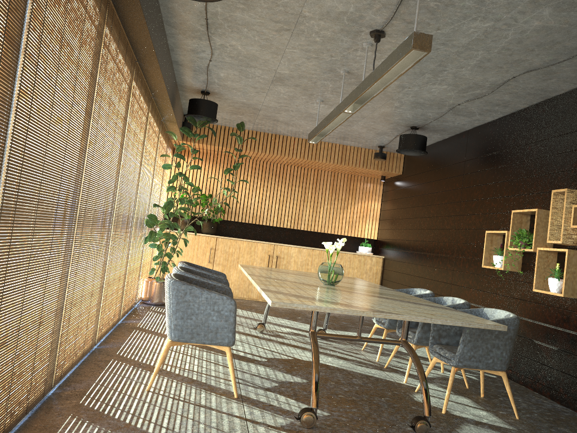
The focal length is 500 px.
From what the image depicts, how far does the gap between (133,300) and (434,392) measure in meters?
4.67

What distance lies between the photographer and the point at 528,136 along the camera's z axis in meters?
6.46

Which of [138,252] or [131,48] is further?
[138,252]

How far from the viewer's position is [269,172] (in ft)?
37.3

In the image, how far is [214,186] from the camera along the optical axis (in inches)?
439

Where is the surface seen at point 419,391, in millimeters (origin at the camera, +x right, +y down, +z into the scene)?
(1340, 1789, 5110)

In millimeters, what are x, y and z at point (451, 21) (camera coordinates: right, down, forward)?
(1465, -1749, 4488)

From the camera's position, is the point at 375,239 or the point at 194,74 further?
the point at 375,239

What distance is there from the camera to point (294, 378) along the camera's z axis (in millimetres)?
5009

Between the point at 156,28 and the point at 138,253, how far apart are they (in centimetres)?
375

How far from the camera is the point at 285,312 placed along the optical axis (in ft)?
31.3

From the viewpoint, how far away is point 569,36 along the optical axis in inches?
177

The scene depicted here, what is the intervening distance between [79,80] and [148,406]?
2408mm

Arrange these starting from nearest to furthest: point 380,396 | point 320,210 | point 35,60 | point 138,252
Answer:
point 35,60 → point 380,396 → point 138,252 → point 320,210

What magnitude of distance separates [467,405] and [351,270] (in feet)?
20.3

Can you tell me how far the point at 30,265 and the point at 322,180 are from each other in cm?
898

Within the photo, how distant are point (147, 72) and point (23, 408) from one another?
3833 millimetres

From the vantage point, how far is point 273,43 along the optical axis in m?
5.51

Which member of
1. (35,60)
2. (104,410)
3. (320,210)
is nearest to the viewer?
(35,60)

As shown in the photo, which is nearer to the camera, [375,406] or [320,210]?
[375,406]

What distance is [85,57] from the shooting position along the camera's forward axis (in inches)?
137

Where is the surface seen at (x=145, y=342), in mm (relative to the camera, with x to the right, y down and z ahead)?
(-1639, 1445, 5735)

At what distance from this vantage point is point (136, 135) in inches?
237
